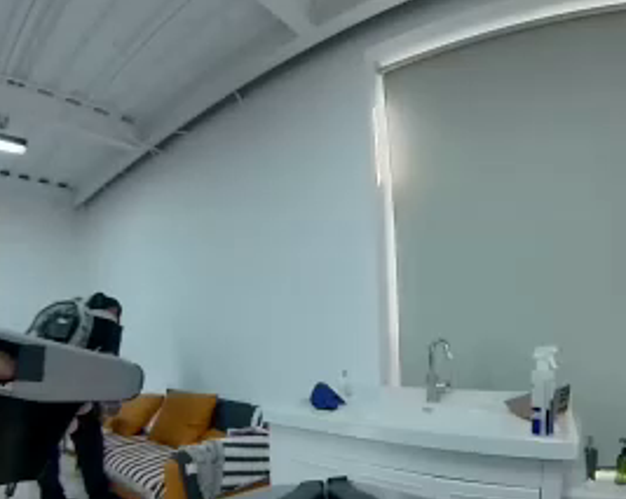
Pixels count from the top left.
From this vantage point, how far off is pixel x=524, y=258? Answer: Roughly 1349 mm
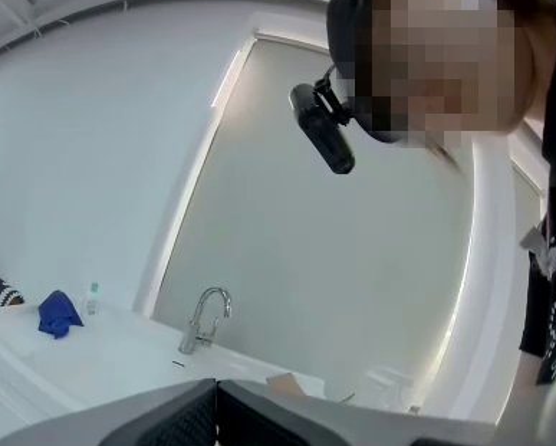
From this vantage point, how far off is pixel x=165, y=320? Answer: Roughly 783 mm
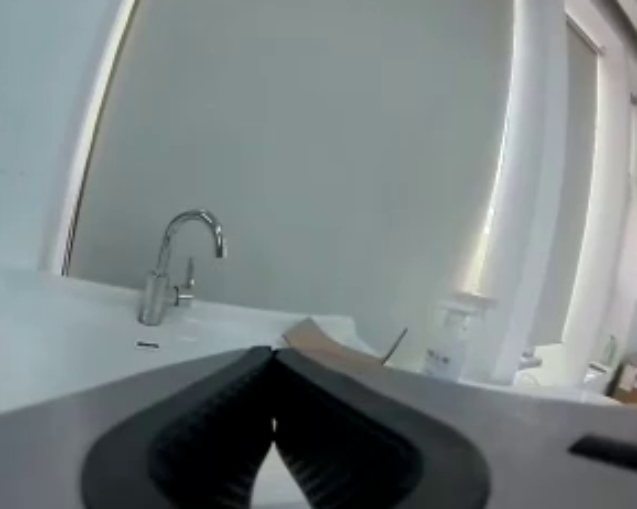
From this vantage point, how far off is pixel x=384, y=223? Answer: Roughly 1147 mm
